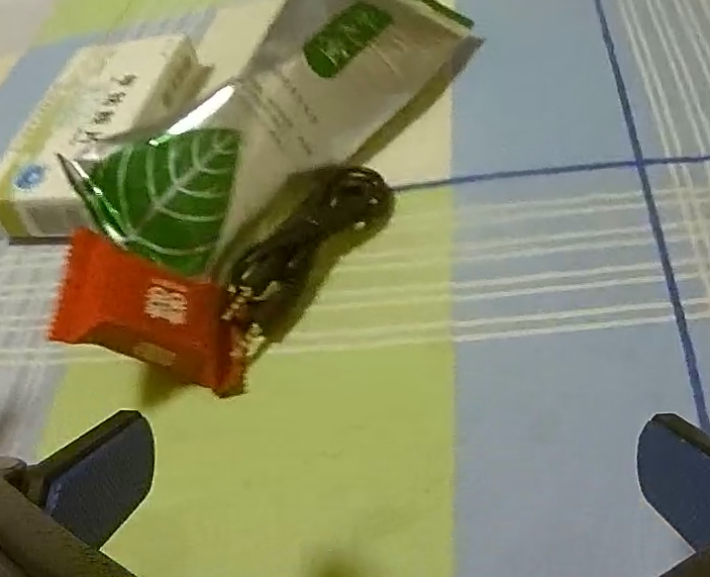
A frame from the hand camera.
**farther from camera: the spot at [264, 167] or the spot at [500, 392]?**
the spot at [264, 167]

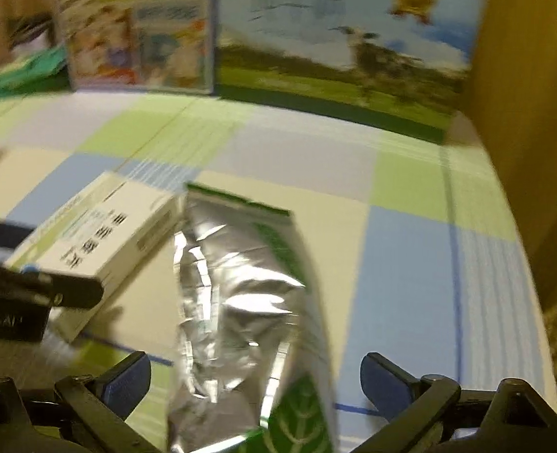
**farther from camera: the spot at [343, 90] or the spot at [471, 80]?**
the spot at [471, 80]

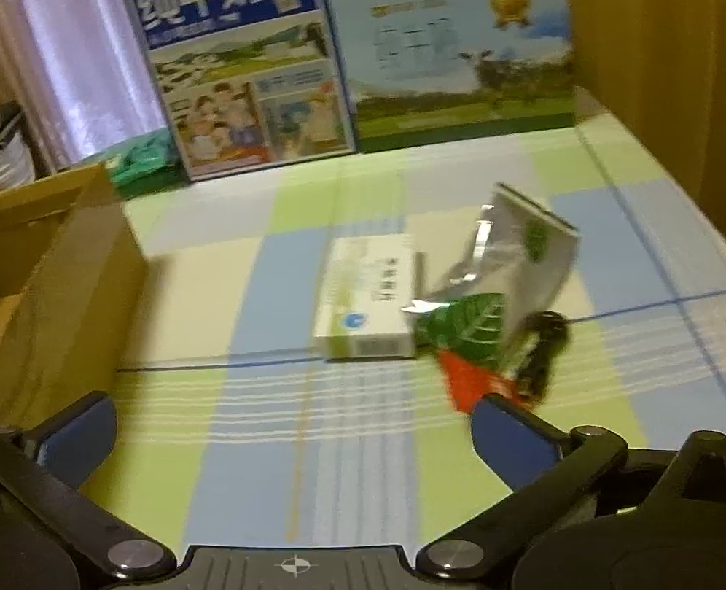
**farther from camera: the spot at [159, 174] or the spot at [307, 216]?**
the spot at [159, 174]

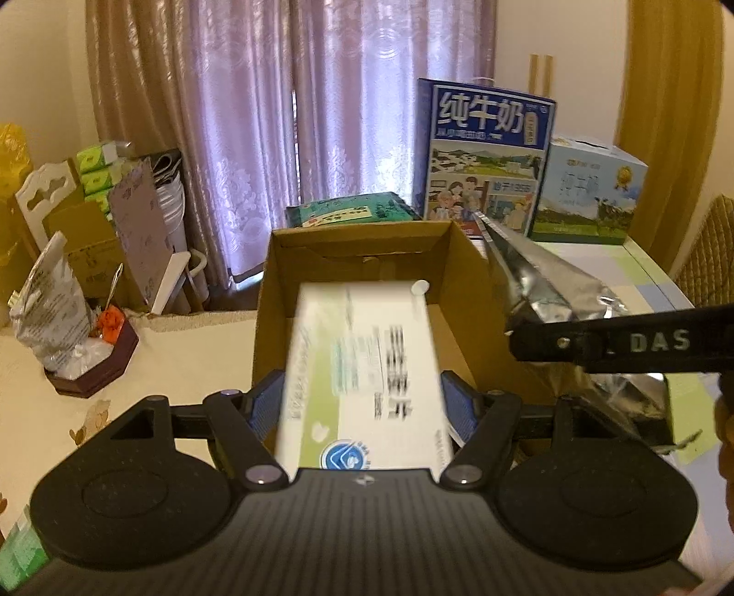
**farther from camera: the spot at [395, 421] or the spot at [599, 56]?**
the spot at [599, 56]

